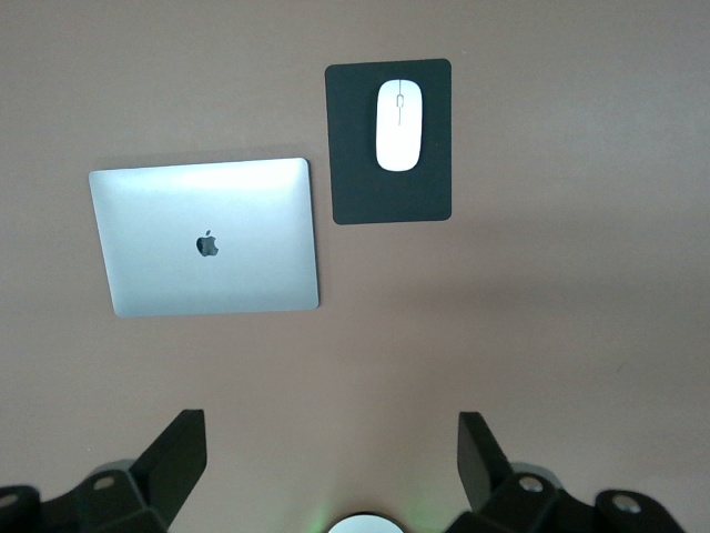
(1) To guide a person at the camera from the mouse at (397, 143) to the silver laptop at (203, 239), do I say go left or right?
Solution: left
(2) If one sentence says the silver laptop at (203, 239) is not left of centre and another says the silver laptop at (203, 239) is not right of centre, which sentence is correct, the first or the second?
Solution: the second
